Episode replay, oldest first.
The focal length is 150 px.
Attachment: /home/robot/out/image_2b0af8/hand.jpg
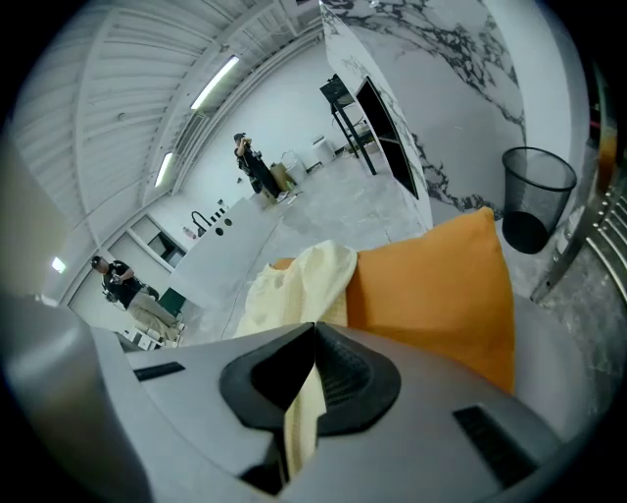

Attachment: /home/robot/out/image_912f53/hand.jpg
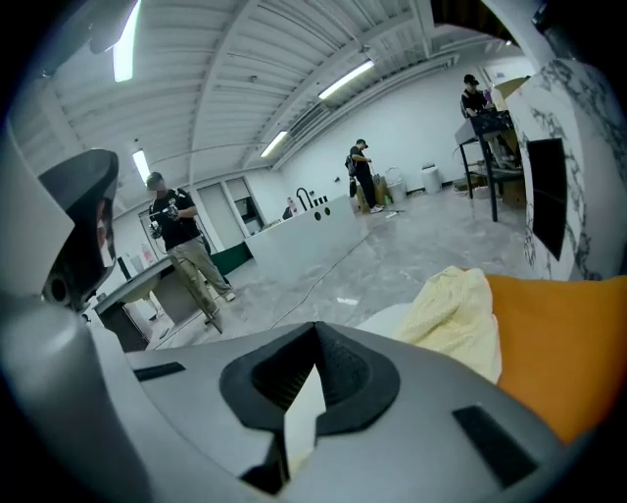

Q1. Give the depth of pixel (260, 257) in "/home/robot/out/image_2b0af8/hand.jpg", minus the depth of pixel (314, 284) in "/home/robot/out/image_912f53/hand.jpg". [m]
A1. 0.25 m.

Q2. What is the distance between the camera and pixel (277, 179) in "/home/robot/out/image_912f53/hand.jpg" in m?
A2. 5.35 m.

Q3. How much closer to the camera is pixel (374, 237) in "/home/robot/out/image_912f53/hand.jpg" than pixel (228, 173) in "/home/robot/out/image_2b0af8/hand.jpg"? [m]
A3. 2.04 m.

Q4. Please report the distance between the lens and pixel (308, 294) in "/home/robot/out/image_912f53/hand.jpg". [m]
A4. 1.12 m.

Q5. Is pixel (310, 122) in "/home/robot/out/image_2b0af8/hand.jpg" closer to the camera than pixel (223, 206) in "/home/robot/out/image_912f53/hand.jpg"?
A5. Yes.

